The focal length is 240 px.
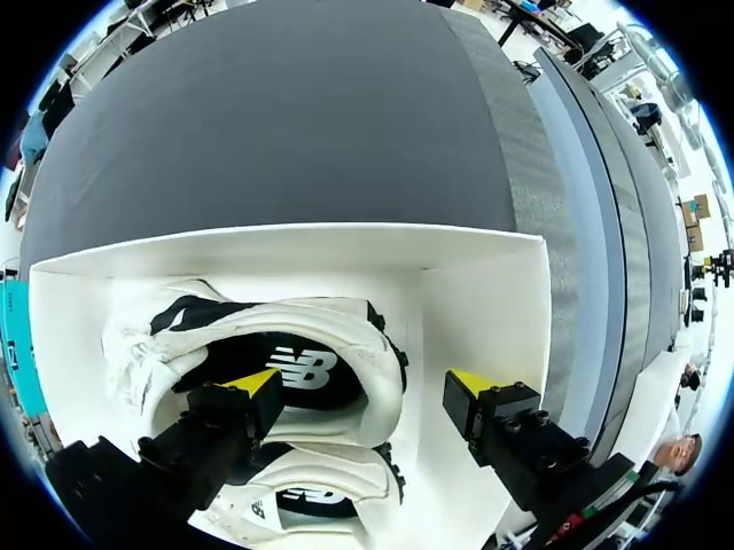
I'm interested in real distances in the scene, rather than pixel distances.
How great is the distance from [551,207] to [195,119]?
473mm

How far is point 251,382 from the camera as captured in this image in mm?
86

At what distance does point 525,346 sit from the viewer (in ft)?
0.27

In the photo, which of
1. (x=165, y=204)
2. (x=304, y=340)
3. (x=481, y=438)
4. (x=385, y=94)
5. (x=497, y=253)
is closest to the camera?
(x=481, y=438)

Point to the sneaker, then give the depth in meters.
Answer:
(286, 344), 0.159 meters

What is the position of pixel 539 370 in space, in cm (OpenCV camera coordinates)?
(6.8, 3.5, 7.2)

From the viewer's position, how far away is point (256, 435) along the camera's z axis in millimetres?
69

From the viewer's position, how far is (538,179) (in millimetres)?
240

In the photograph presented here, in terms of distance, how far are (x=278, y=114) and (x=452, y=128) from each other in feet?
0.65

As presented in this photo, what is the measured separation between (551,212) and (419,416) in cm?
29.4

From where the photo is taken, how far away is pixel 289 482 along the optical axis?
0.12 meters

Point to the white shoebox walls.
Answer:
(344, 245)

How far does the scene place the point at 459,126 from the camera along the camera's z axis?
22.9cm

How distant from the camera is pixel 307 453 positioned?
141 mm

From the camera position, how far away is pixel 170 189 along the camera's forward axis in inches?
7.53

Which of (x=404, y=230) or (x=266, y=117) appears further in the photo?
(x=266, y=117)

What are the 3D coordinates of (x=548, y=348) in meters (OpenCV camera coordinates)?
(0.071, 0.026, 0.071)

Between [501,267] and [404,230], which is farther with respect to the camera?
[501,267]

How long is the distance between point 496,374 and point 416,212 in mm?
160
